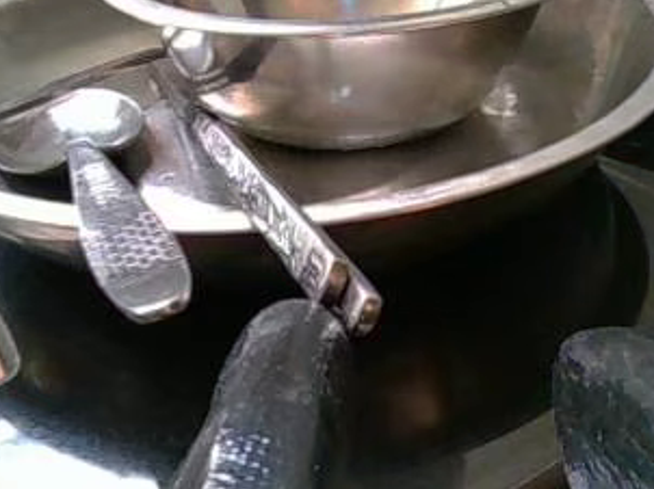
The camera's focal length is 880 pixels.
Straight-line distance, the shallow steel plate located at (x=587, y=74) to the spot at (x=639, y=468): 16.5 centimeters.
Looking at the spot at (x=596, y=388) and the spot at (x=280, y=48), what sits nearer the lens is the spot at (x=596, y=388).
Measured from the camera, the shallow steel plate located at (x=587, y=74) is 22.1 centimeters away.
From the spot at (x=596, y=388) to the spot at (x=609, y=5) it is 17.1 centimeters.
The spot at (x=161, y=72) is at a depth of 25.1 centimeters.
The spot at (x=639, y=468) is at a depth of 7.3 centimeters.
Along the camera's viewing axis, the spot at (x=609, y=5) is 22.9 centimeters out.
